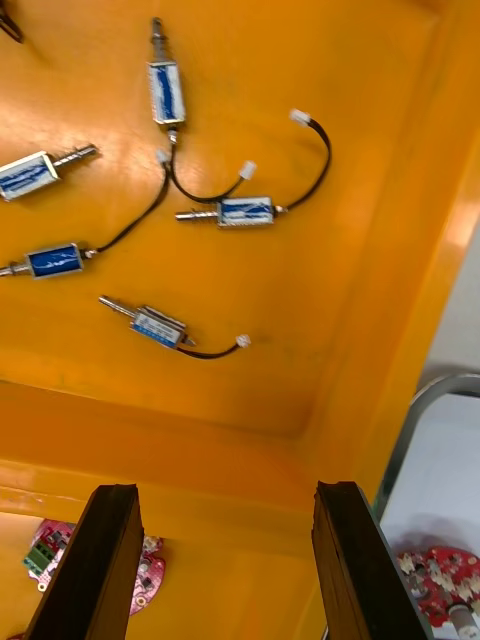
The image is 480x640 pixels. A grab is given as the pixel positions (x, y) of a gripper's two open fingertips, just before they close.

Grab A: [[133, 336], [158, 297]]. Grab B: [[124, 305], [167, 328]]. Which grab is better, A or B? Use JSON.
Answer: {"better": "A", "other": "too_narrow"}

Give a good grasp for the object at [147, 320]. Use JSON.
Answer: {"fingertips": [[136, 344], [161, 292]]}

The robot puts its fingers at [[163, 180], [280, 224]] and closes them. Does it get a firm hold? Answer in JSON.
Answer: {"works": false, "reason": "slips"}

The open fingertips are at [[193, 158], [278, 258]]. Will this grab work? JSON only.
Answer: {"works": true}

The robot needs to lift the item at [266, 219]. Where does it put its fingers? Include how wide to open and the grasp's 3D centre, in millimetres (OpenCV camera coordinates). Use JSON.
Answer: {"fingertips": [[212, 142], [242, 264]], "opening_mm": 69, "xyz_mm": [-1, -59, 222]}

